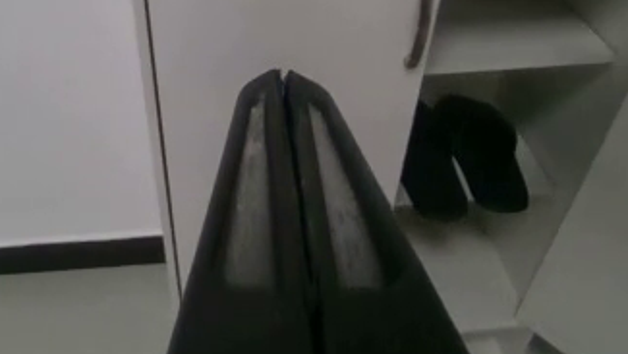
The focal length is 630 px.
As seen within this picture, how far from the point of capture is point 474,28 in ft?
2.149

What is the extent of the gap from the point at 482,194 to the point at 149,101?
44.1 centimetres

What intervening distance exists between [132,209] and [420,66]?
582mm

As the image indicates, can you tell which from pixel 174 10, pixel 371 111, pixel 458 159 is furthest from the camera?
pixel 458 159

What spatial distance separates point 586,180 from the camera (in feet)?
2.298

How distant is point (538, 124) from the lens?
810 mm

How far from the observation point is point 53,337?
36.76 inches

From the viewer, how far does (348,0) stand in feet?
1.509

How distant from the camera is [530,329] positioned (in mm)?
889

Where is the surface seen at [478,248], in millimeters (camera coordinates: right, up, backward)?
(232, -100, -970)

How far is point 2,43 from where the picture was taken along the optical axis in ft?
2.315

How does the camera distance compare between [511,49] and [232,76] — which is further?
[511,49]

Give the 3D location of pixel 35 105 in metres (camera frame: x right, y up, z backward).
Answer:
(-0.360, 0.092, -0.777)

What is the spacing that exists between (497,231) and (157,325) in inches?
20.32

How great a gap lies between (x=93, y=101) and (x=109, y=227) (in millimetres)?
251

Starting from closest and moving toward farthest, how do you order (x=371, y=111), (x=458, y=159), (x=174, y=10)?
(x=174, y=10) → (x=371, y=111) → (x=458, y=159)

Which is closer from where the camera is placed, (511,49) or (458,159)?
(511,49)

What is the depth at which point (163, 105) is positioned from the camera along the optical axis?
0.483m

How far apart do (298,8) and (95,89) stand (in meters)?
0.422

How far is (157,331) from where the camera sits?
0.960 meters

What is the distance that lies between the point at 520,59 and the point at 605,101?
11.3cm

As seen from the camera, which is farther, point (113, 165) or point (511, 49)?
point (113, 165)

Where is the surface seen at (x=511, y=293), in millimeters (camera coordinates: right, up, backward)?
(262, -154, -921)
